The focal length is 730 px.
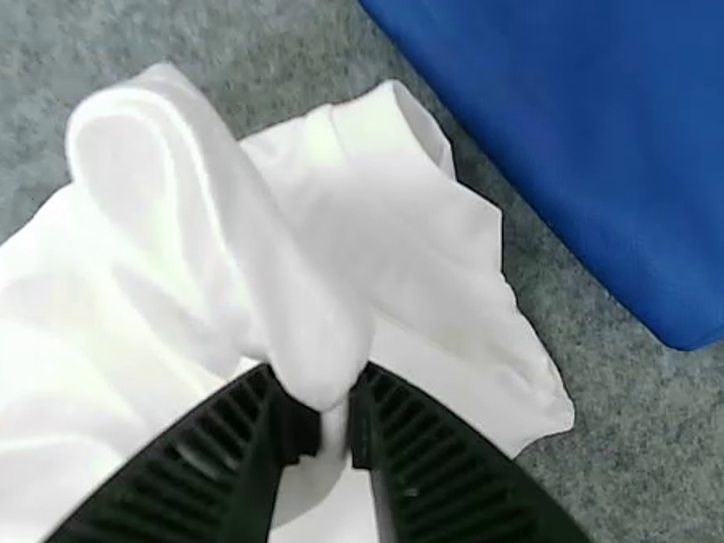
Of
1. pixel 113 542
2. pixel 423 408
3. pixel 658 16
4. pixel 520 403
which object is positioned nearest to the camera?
pixel 113 542

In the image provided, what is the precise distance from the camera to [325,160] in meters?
0.189

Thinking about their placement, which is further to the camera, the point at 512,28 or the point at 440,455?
the point at 512,28

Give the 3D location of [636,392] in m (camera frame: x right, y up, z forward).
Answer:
(0.082, -0.036, 0.222)

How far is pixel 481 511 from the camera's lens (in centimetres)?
9.2

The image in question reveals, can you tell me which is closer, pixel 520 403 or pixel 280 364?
pixel 280 364

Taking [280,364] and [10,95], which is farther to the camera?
[10,95]

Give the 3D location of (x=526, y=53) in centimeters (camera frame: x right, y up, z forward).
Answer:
(4.7, 6.2, 20.9)

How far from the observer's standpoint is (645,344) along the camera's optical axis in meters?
0.223

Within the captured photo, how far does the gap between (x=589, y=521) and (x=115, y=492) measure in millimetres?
164

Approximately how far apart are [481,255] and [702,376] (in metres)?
0.086

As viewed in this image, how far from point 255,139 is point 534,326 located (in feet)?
0.324

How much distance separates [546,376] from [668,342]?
0.130 feet

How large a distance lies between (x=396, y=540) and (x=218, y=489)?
24 mm

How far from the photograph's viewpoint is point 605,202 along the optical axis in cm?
20.0

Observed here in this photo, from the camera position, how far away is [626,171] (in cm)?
20.2

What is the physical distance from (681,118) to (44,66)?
0.596 feet

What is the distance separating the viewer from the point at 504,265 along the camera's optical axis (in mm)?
220

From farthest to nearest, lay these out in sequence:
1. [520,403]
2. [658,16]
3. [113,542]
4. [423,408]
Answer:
1. [658,16]
2. [520,403]
3. [423,408]
4. [113,542]

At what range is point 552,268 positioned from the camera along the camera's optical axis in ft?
0.728

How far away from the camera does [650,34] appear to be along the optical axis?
0.212 m

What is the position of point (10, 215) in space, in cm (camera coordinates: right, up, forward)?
(-9.8, 1.6, 20.4)

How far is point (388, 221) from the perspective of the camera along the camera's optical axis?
0.189 m
